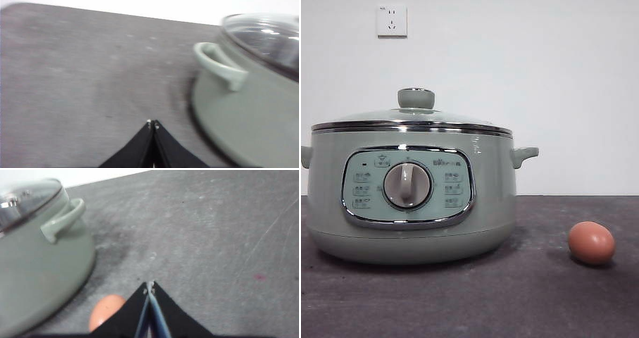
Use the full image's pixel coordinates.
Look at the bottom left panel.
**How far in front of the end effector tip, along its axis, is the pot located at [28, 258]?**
Projected onto the approach axis, the distance from the fingertips to the pot located at [28, 258] comes to 5.4 inches.

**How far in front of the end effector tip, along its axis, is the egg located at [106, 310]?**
Projected onto the approach axis, the distance from the fingertips to the egg located at [106, 310] comes to 4.0 inches.

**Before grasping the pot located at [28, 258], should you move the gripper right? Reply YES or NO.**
NO.

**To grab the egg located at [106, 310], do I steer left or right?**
With the gripper as reference, the egg located at [106, 310] sits to the left.

